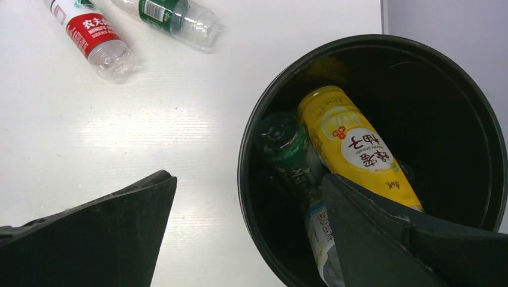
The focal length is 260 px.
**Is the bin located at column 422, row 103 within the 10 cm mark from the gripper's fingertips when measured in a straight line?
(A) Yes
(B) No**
B

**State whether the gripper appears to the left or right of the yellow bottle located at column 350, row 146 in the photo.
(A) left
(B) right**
A

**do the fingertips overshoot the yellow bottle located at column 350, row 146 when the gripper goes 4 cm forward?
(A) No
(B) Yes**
A

